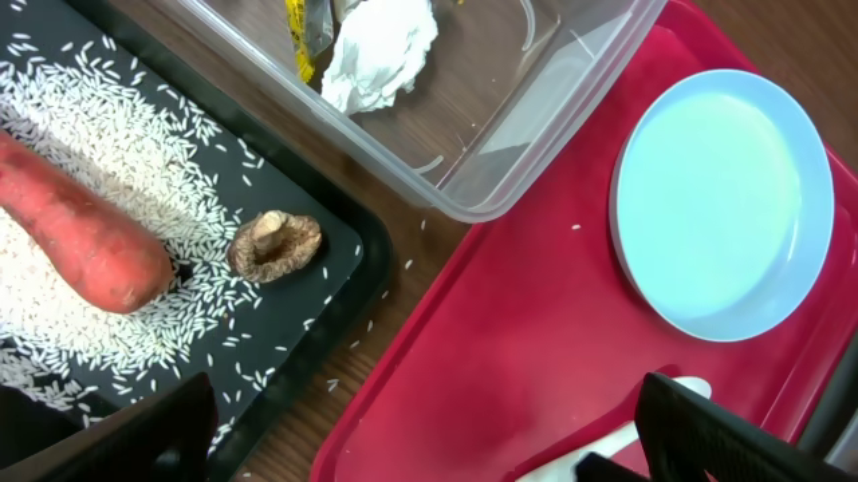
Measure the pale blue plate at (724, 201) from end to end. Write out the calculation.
Real size ≈ 18.6 cm
Edges: (666, 320), (782, 88)
Size in pixels = sqrt((782 - 666)^2 + (320 - 88)^2) = 259 px
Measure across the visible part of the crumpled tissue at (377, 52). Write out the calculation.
Real size ≈ 4.6 cm
Edges: (338, 36), (420, 71)
Size in pixels = sqrt((420 - 338)^2 + (71 - 36)^2) = 89 px
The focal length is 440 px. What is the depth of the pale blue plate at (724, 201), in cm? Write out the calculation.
Depth = focal length * real size / size in pixels = 440 * 18.6 / 259 = 31.6 cm
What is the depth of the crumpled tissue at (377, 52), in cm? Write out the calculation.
Depth = focal length * real size / size in pixels = 440 * 4.6 / 89 = 22.7 cm
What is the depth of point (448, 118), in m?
0.266
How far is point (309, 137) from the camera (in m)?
0.245
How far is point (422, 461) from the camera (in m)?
0.263
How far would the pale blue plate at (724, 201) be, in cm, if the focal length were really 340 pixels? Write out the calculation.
Depth = focal length * real size / size in pixels = 340 * 18.6 / 259 = 24.4 cm
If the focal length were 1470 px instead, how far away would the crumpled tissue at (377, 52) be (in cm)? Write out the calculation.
Depth = focal length * real size / size in pixels = 1470 * 4.6 / 89 = 76.0 cm
